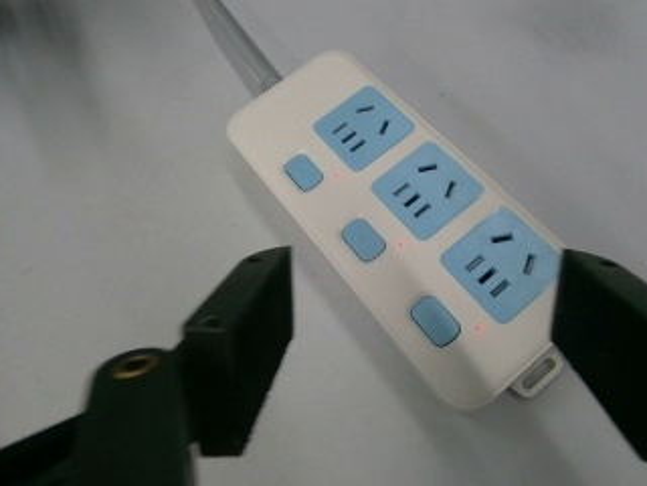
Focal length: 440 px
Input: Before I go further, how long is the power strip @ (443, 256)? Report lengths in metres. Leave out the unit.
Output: 0.174
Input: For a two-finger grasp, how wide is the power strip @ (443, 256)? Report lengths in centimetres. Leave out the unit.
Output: 6.8
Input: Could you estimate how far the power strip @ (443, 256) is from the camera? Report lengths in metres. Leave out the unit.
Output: 0.165
